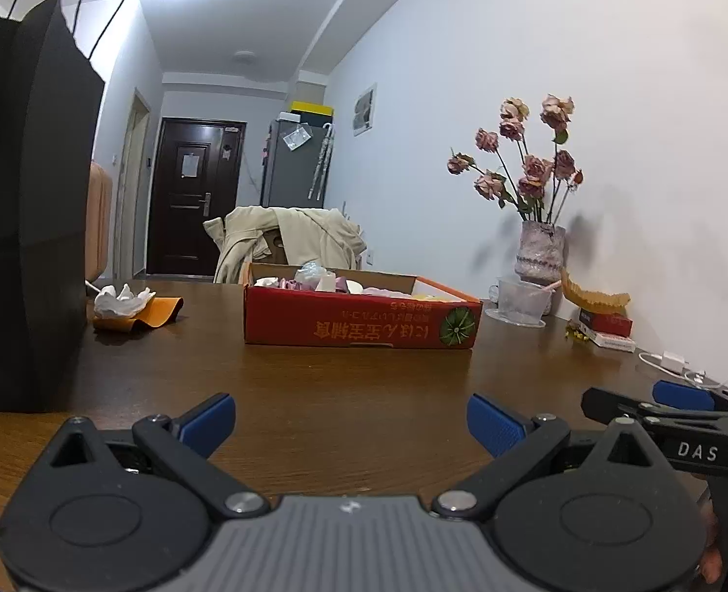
Depth estimate for the surface at (518, 165), please. In mm, please.

1081 millimetres

How far off is the surface at (118, 69) from whoever took this picture in mm?

2039 millimetres

does the surface at (277, 332) sit closer to the lens than the surface at (142, 88) does
Answer yes or no.

yes

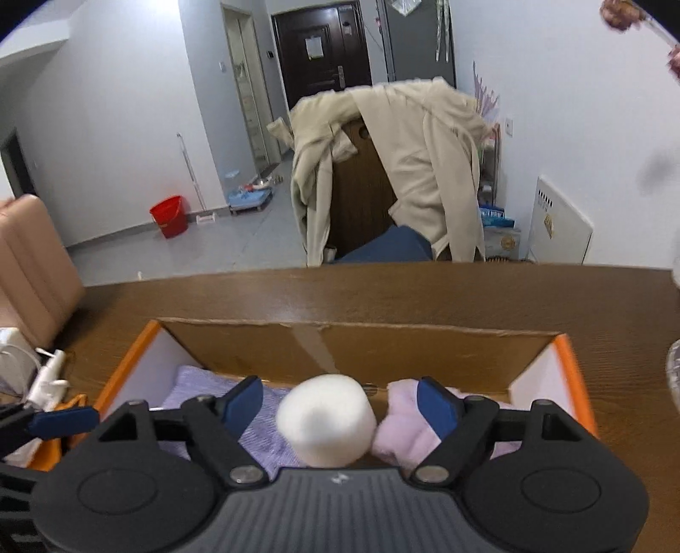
Depth estimate for the surface at (157, 197), please. In mm, please.

2484 millimetres

How far off is the surface at (311, 212) from whoever took this picture in mm?

853 millimetres

does the surface at (438, 281) sit closer to the lens than the surface at (404, 397) does
Answer yes or no.

no

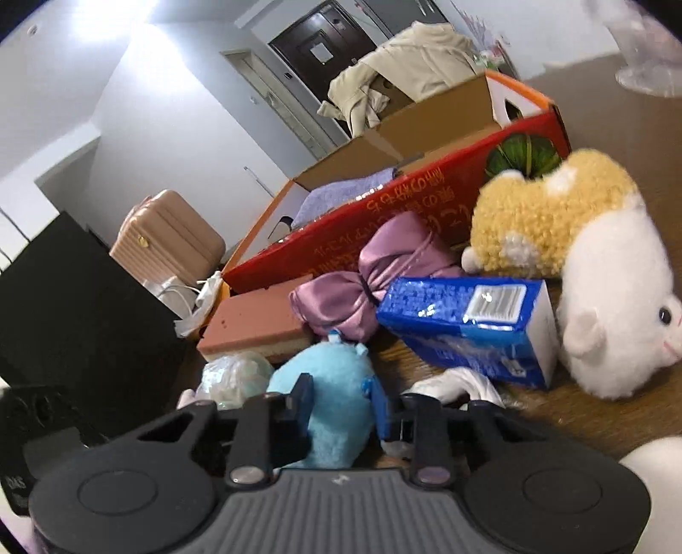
Depth estimate for the surface at (471, 126), please. In mm, please.

336 millimetres

How far off is the surface at (108, 237) from whoever took this picture in mm?

3452 millimetres

does the surface at (574, 350) sit closer to the lens than the surface at (106, 134) does
Answer yes or no.

yes

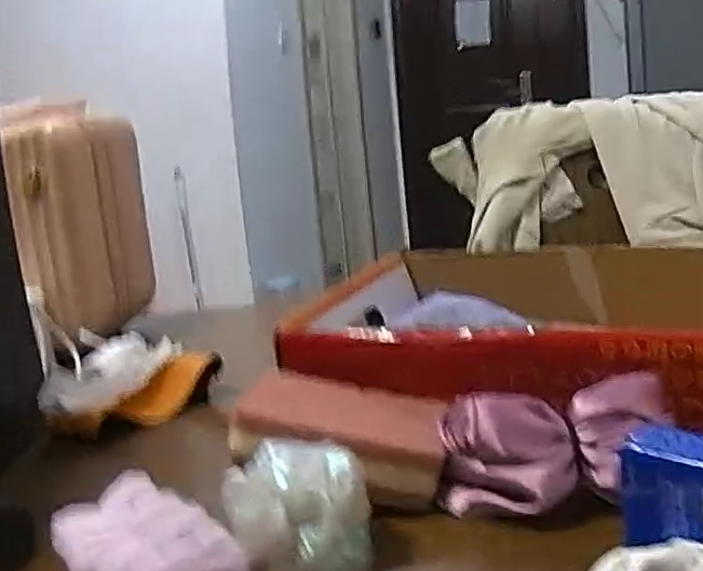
Depth estimate for the surface at (580, 235), please. In mm, please.

1274 millimetres

How far off is the surface at (474, 342) from whoever took this picture in mm?

409 millimetres

does the surface at (36, 447) sit closer to the lens than the surface at (470, 130) does
Answer yes or no.

yes

